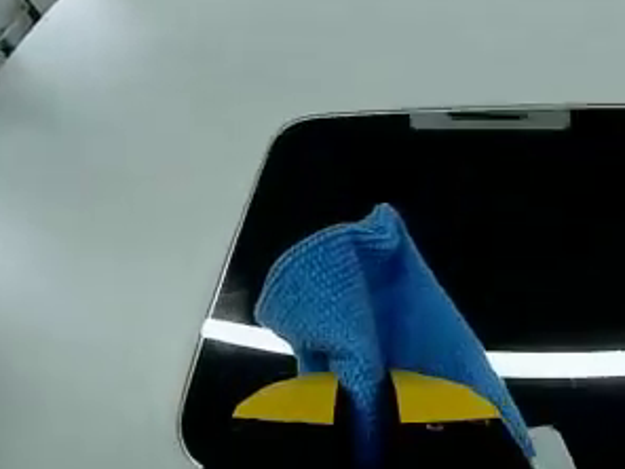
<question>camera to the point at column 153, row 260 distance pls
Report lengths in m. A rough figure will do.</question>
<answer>0.21</answer>
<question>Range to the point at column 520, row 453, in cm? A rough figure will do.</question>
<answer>7</answer>
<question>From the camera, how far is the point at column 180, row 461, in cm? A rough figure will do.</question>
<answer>16</answer>
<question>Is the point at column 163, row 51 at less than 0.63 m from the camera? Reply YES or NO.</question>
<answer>YES</answer>
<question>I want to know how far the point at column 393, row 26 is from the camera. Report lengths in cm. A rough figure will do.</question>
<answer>22</answer>
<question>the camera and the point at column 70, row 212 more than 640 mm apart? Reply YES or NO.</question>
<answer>NO</answer>
